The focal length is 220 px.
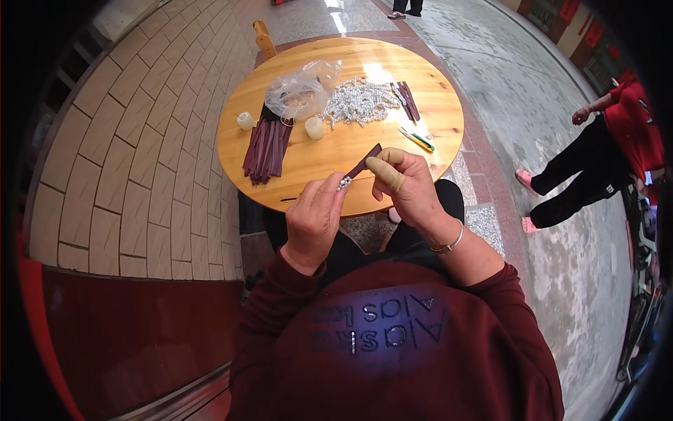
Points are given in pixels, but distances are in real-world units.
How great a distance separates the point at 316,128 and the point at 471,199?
0.885m

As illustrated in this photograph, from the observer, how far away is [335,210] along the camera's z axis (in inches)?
10.13

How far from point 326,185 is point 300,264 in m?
0.104

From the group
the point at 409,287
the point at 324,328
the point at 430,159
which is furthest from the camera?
the point at 430,159

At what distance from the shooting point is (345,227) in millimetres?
977

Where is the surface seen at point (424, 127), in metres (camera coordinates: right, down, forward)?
(0.206, -0.274, 0.490)

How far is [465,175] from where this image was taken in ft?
3.284

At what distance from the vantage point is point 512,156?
3.636 feet

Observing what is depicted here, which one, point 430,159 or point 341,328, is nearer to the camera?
point 341,328

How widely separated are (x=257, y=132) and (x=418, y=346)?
0.582m

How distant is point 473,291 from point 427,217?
13.0cm

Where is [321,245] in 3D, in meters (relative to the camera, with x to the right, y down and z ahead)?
(-0.029, 0.016, 0.250)

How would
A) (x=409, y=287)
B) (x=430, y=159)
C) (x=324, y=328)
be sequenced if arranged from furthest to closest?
(x=430, y=159)
(x=409, y=287)
(x=324, y=328)

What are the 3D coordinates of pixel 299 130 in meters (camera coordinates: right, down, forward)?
(-0.121, -0.262, 0.503)

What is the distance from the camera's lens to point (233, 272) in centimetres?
87.5

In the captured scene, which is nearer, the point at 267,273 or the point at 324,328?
the point at 324,328

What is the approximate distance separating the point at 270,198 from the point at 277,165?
82 millimetres

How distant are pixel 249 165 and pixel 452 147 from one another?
0.519 metres

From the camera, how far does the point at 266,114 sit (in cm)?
50.7

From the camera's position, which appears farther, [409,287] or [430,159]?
[430,159]

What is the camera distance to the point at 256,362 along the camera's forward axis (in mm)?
221

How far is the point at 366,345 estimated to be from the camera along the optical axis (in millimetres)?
217

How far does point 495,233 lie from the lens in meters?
0.933
